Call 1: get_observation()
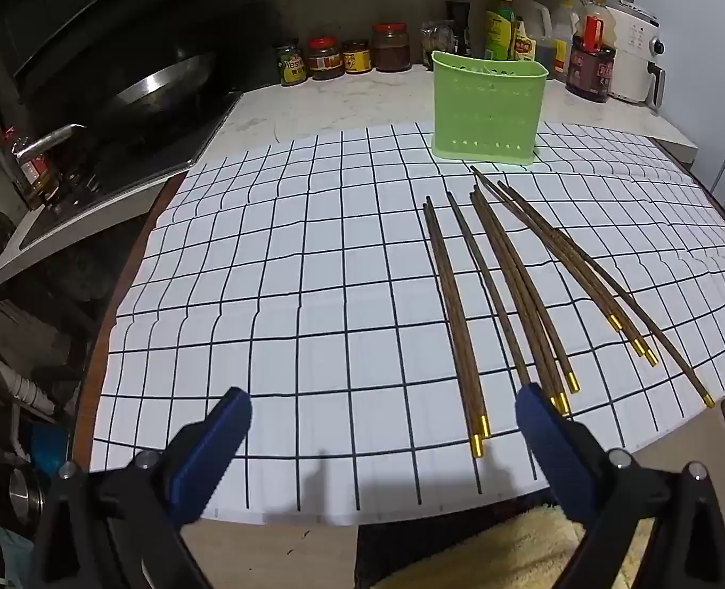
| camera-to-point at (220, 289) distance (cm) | 30 |
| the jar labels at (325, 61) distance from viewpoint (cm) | 65 |
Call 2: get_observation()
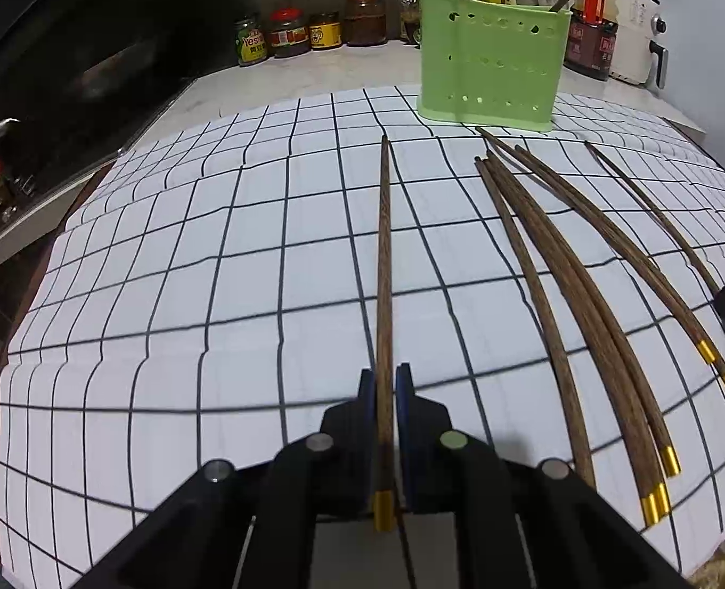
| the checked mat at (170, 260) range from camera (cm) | 19 |
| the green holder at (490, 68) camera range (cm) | 23 |
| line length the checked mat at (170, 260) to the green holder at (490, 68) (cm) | 30 |
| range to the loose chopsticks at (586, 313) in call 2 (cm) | 13 |
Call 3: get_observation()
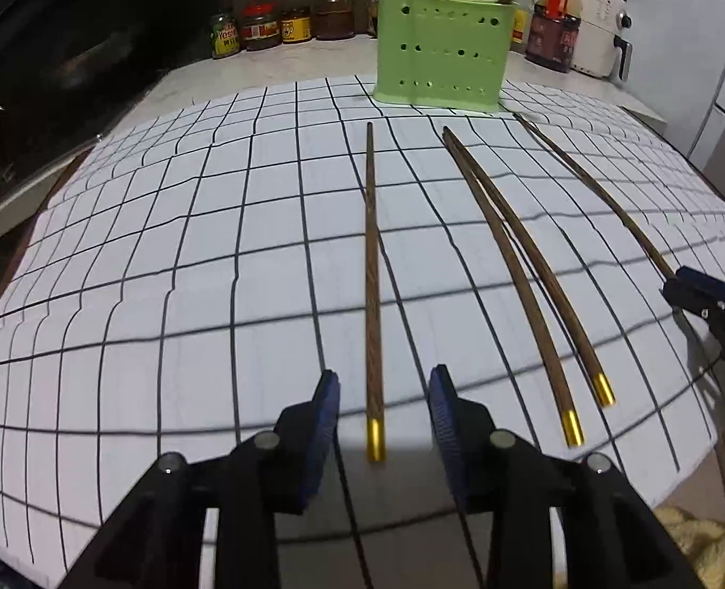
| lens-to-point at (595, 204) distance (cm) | 21 |
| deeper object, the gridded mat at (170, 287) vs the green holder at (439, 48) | green holder |
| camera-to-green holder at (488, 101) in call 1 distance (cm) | 32 |
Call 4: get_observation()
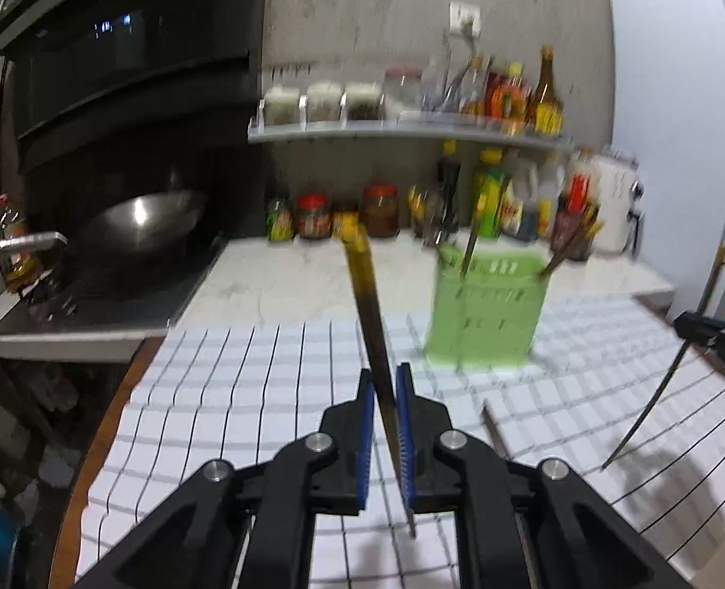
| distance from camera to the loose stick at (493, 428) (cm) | 31 |
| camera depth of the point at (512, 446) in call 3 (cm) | 7 |
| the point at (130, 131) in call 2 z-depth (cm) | 39 |
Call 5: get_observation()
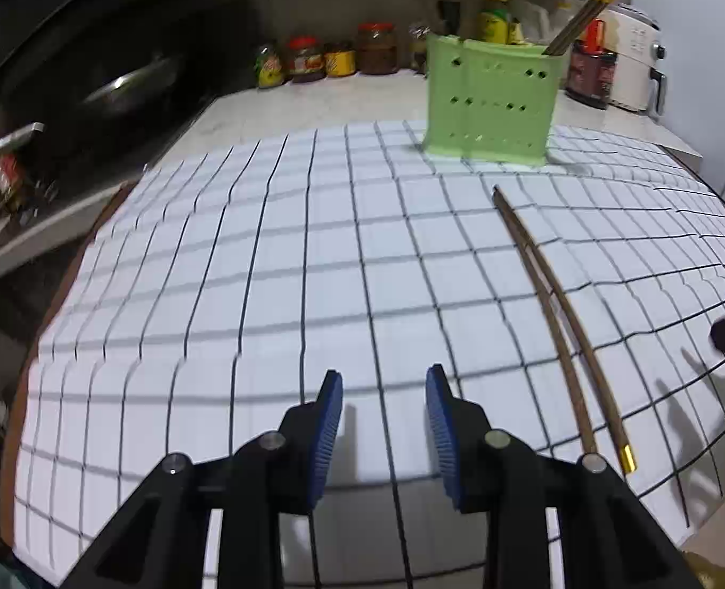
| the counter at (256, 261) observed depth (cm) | 23 |
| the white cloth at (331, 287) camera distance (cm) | 21 |
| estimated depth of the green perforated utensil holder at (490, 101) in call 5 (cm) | 27 |
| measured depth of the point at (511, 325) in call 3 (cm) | 15 |
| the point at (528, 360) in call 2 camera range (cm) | 13 |
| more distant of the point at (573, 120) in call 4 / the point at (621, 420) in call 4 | point at (573, 120) in call 4 |
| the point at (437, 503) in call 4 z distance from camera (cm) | 6 |
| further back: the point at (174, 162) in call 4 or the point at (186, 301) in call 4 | point at (174, 162) in call 4 |
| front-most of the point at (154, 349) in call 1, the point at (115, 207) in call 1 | point at (154, 349) in call 1 |
